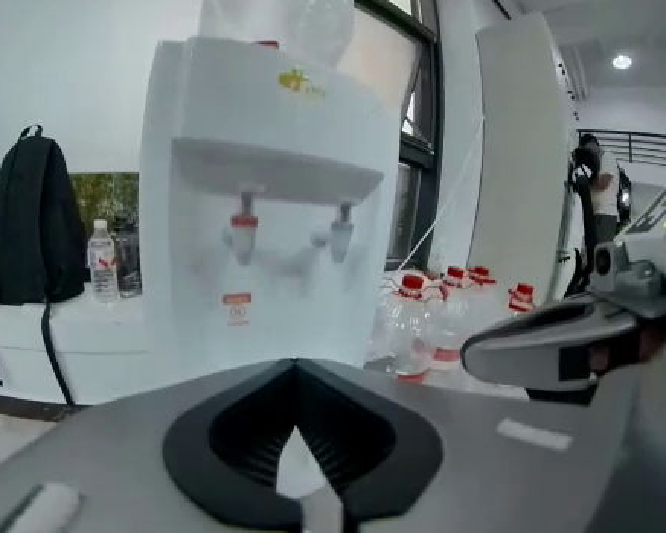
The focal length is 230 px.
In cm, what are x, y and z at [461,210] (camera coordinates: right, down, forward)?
(69.7, -28.9, 116.7)

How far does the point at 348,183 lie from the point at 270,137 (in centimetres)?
11.4

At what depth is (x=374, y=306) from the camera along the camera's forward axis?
13.51 inches

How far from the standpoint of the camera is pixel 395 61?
3.519 feet

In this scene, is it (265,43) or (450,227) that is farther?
(450,227)

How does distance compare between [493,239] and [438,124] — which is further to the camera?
[438,124]

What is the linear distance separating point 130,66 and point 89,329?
88.6 centimetres

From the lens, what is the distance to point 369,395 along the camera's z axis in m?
0.073

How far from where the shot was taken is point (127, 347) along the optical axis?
43.1 cm

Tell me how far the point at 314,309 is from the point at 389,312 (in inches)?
17.80

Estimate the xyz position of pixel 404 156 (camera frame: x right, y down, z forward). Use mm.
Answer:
(396, -582, 1144)

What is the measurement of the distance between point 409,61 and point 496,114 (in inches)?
25.30

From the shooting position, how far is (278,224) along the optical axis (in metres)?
0.256

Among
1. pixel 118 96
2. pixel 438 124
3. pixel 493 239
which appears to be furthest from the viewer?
pixel 438 124

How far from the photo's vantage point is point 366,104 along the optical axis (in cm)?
23.6

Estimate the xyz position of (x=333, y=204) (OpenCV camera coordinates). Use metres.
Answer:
(0.001, -0.078, 0.285)

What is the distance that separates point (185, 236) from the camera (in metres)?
0.196

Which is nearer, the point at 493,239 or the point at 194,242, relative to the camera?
the point at 194,242

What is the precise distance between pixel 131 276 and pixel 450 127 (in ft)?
5.403

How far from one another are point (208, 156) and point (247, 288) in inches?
5.99

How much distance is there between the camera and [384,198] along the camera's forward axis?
0.297 metres

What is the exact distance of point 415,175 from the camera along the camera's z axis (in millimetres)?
1353

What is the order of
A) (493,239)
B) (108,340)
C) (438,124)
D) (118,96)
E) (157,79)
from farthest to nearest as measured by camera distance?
(438,124) > (493,239) > (118,96) > (108,340) > (157,79)
